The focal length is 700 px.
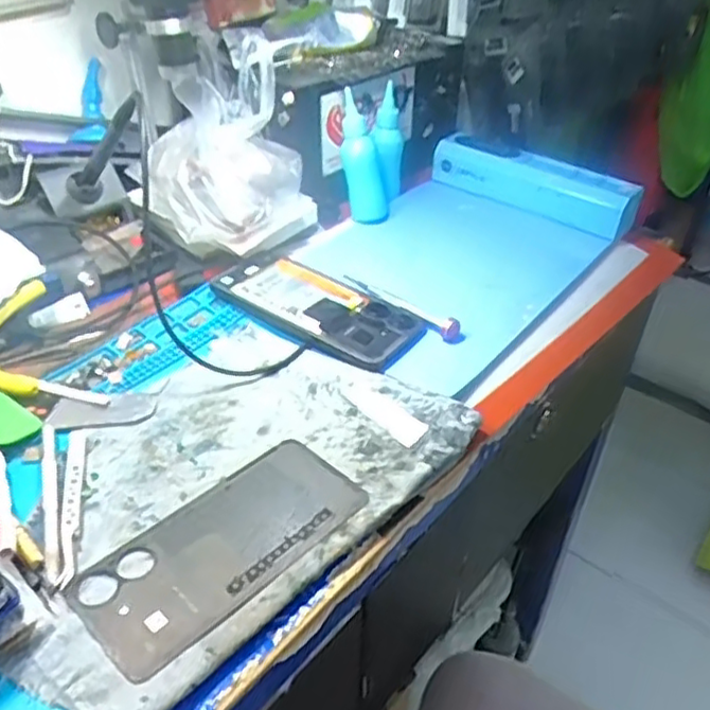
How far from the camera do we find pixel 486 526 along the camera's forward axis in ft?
3.018

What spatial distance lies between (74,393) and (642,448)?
1358 mm

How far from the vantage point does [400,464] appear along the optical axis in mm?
447

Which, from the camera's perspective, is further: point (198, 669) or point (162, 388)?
point (162, 388)

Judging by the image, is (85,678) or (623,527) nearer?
(85,678)

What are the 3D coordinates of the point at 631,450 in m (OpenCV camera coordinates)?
(0.603, 0.210, 1.538)

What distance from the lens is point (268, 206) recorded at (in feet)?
1.979

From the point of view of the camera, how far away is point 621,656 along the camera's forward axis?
130.3 cm

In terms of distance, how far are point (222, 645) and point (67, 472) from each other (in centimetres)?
15.6

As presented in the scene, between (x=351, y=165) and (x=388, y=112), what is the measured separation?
0.072 meters

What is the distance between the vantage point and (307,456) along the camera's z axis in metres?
0.457

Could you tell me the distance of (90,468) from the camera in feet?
1.448

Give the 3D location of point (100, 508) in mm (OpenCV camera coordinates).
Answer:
(-151, 91, 417)

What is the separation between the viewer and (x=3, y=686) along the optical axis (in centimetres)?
33.4

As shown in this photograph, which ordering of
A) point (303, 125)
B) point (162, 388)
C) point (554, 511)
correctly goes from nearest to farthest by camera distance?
1. point (162, 388)
2. point (303, 125)
3. point (554, 511)

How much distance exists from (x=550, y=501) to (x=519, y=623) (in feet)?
1.002

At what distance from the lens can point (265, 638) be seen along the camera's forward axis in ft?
1.201

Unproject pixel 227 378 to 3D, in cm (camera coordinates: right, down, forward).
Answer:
(-9.2, 1.7, 51.0)

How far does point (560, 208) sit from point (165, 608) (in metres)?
0.533

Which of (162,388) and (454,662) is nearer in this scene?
(162,388)

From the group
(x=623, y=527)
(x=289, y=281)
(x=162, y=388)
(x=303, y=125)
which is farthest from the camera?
(x=623, y=527)

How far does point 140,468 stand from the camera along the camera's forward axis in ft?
1.445

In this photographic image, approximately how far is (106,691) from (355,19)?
61.5 centimetres
